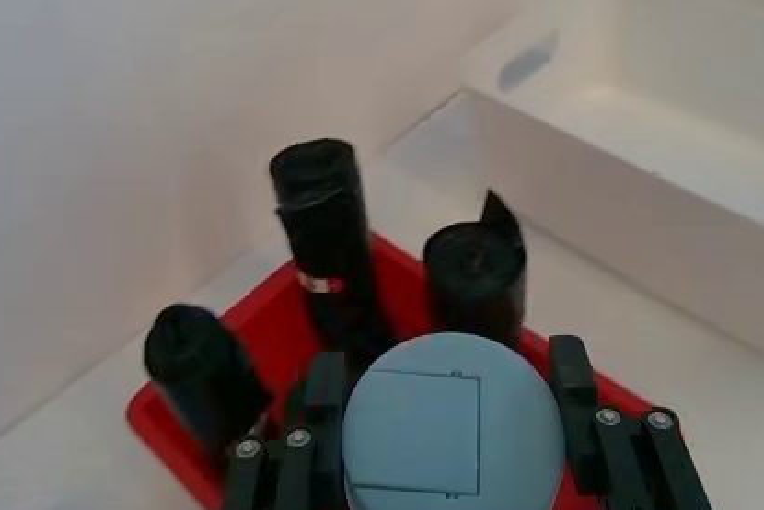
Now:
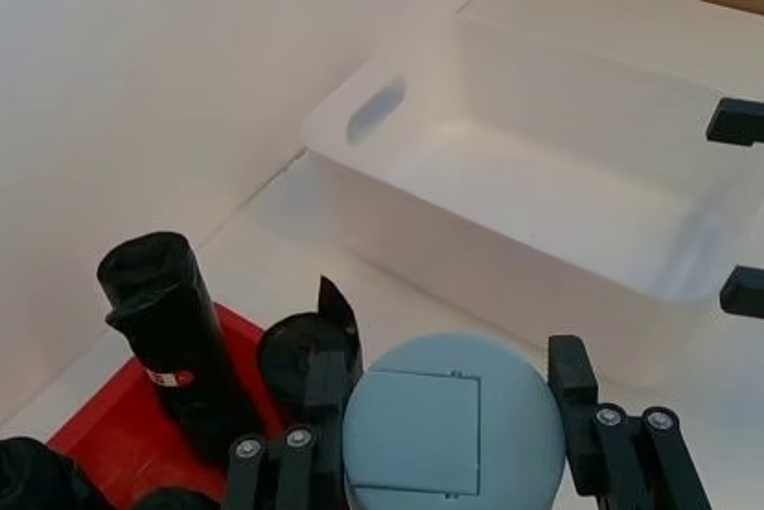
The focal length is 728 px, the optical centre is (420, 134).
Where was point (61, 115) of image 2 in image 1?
[236, 29]
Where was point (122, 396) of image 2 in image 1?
[271, 300]
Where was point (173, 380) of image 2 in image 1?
[325, 286]
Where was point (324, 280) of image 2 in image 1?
[491, 195]
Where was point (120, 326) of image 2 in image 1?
[286, 221]
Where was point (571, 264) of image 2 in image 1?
[738, 215]
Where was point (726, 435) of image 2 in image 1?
out of view
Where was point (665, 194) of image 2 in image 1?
out of view
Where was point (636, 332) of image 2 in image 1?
out of view
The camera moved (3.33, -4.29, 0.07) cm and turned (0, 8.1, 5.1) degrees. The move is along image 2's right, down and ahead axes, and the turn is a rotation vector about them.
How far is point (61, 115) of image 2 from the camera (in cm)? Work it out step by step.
In image 1: (236, 29)
Lens distortion: small
Without the rotation = (236, 29) rotated by (0, -8.1, -5.1) degrees = (113, 46)
Parallax in y = 46 - 115 = -69 px
Pixels from centre = 46 - 134 = -88 px
Depth = (focal length × move down - pixels from centre × move ahead) / parallax = (728 × (-4.29) - (-88) × 0.07) / (-69) = (-3123.12 - (-6.16)) / (-69) = -3116.96 / (-69) = 45.2 cm
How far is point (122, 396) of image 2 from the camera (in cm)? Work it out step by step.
In image 1: (271, 300)
Lens distortion: small
Without the rotation = (271, 300) rotated by (0, -8.1, -5.1) degrees = (176, 324)
Parallax in y = 324 - 396 = -72 px
Pixels from centre = 324 - 134 = 190 px
Depth = (focal length × move down - pixels from centre × move ahead) / parallax = (728 × (-4.29) - 190 × 0.07) / (-72) = (-3123.12 - 13.3) / (-72) = -3136.42 / (-72) = 43.6 cm
